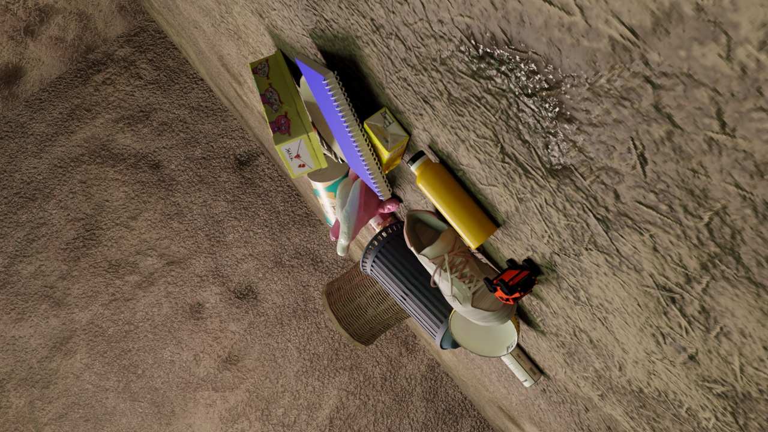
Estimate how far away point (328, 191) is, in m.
1.212
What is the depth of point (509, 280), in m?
0.707
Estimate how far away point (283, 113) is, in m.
1.018
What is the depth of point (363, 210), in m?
1.025
